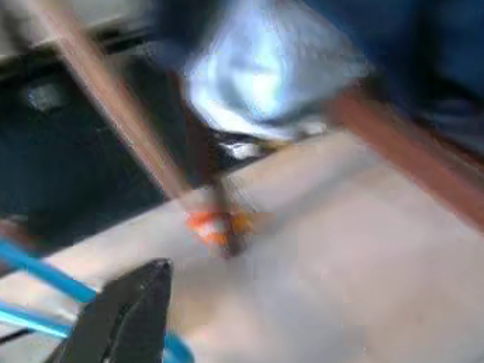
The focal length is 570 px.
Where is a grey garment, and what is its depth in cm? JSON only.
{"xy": [272, 61], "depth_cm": 32.1}
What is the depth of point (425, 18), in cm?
29.9
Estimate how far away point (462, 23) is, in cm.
29.8
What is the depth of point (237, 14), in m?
0.332
